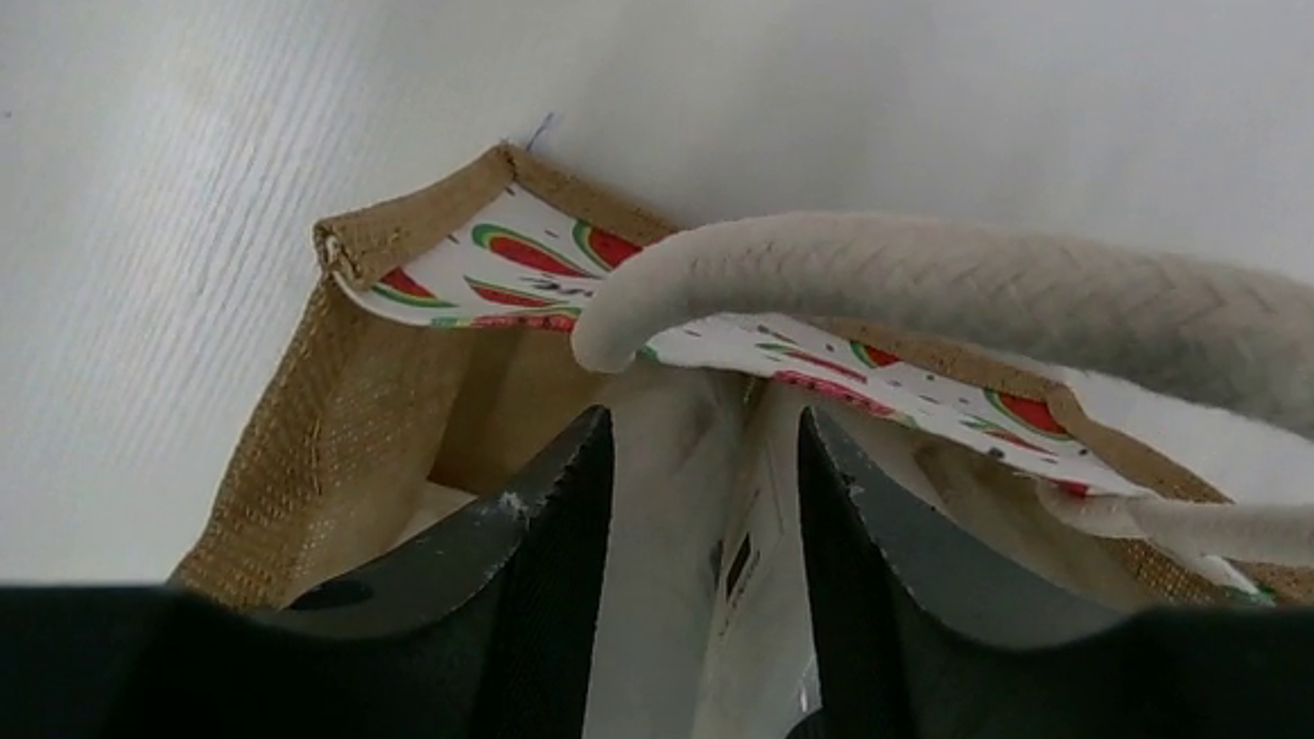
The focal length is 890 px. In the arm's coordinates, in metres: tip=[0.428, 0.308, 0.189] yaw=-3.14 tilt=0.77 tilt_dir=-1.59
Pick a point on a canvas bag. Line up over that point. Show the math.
Canvas bag: pixel (410, 396)
Spot straight below the gripper: (696, 306)
Error right in the picture ≈ -0.073 m
Error up in the picture ≈ -0.013 m
Picture right, in the arm's axes = (cos(yaw), sin(yaw)) = (cos(-3.14), sin(-3.14)) = (-1.000, -0.002)
Picture up, in the arm's axes = (-sin(yaw), cos(yaw)) = (0.002, -1.000)
Move = error right * picture right + error up * picture up = -0.073 * (-1.000, -0.002) + (-0.013) * (0.002, -1.000) = (0.073, 0.013) m
Goal = tip + move = (0.428, 0.308) + (0.073, 0.013) = (0.501, 0.321) m
Distance to move = sqrt(0.073^2 + 0.013^2) = 0.074 m
Lined up to begin with (within 0.02 m)? 0.074 >= 0.02, so no
